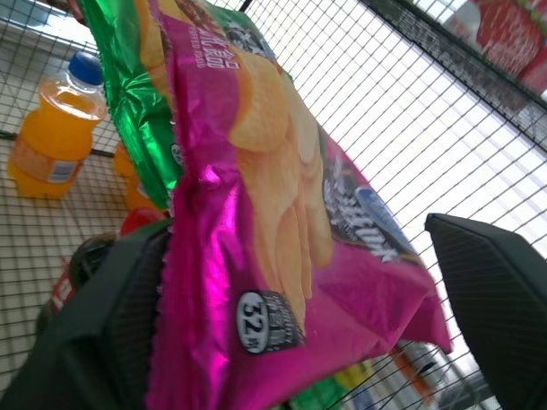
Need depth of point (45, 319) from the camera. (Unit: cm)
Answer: about 25.4cm
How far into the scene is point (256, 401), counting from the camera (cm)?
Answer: about 6.8cm
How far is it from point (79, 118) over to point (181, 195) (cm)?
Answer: about 29.1cm
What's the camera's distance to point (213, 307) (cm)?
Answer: about 7.2cm
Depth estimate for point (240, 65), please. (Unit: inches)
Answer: about 4.5in
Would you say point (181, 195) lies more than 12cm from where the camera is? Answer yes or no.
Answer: no
